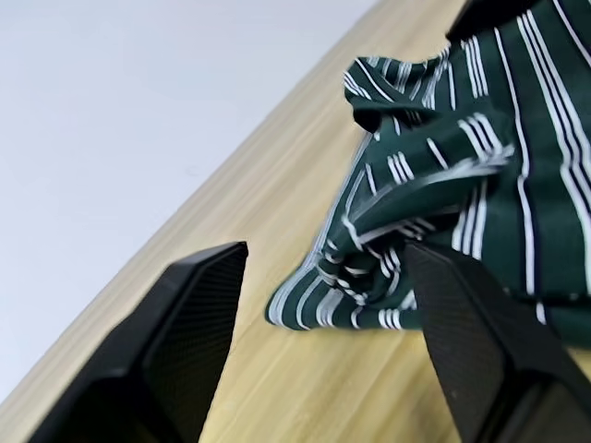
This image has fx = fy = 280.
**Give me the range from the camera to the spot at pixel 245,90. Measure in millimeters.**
605 mm.

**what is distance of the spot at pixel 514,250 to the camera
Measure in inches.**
4.5 in.

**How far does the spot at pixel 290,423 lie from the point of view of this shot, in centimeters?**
14.6 cm.

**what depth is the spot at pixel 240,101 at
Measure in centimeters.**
60.7 cm.

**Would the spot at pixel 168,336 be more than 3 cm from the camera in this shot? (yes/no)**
Yes.

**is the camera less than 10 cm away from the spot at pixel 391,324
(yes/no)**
No.

